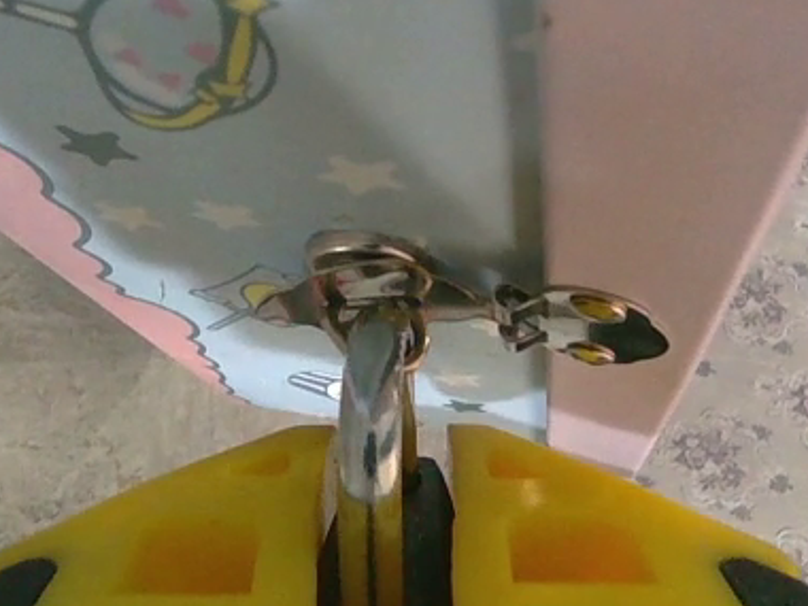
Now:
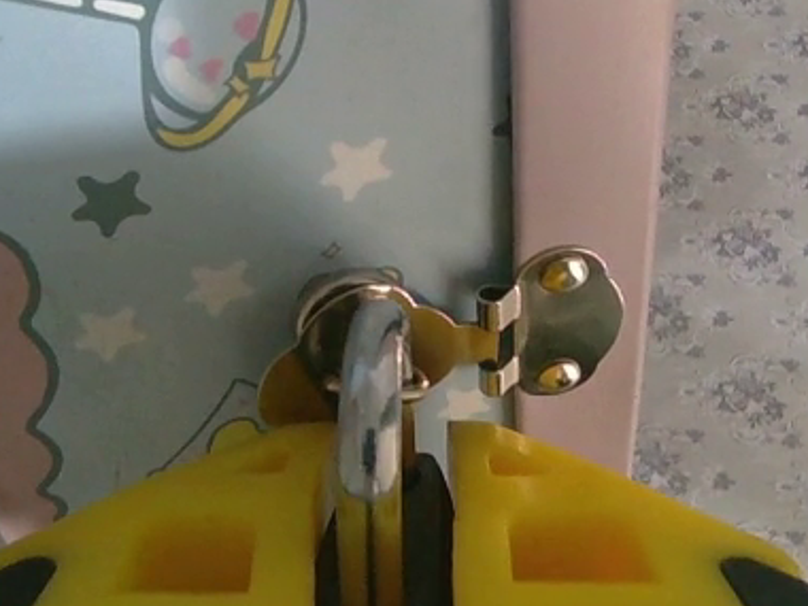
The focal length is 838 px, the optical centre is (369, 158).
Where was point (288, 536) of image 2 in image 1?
on the gripper
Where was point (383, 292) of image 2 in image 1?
moved
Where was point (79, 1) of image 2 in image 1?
moved
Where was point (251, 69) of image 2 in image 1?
moved
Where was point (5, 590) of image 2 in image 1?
on the gripper
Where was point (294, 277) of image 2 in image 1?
moved
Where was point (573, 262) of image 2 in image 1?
moved
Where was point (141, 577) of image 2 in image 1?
on the gripper
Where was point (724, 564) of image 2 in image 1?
on the gripper
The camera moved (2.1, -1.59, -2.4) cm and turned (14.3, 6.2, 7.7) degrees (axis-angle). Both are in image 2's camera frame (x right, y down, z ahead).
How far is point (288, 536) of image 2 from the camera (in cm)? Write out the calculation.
Same point in image 1: it moves with the camera, so can't triangulate
Depth by eye ≈ 6.7 cm
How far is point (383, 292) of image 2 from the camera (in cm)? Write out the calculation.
Same point in image 1: it moved, so can't triangulate
Depth by eye ≈ 8.0 cm
